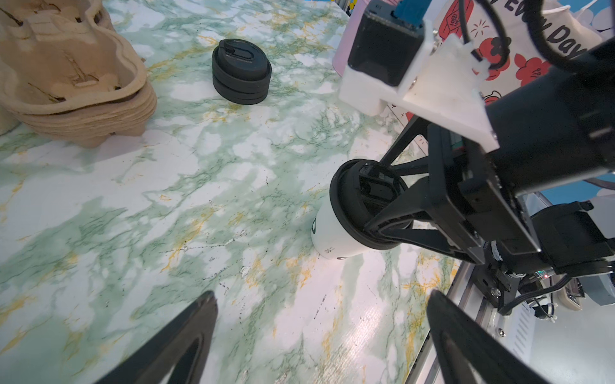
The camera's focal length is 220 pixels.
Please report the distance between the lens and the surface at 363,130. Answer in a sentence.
The range from the camera to the surface at 363,130 is 43.4 cm.
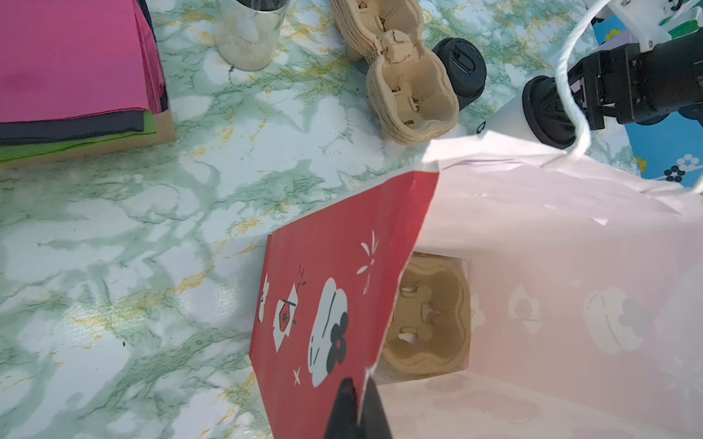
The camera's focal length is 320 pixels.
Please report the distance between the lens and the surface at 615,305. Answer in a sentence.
The range from the camera to the surface at 615,305 is 23.2 cm.
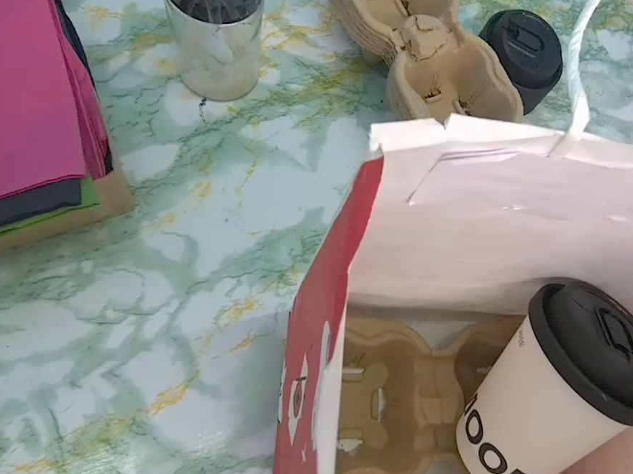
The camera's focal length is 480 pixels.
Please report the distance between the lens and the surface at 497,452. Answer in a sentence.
The range from the camera to the surface at 497,452 is 27.6 cm.
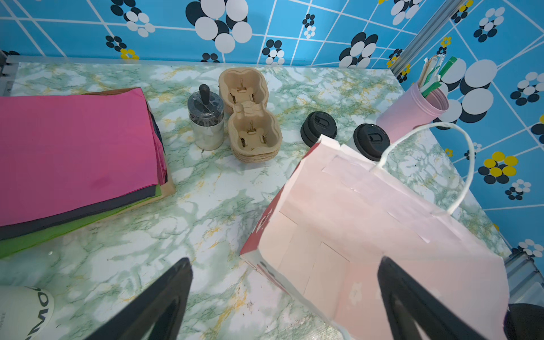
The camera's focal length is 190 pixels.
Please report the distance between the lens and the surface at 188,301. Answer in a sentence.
The range from the camera to the surface at 188,301 is 30.9 cm.
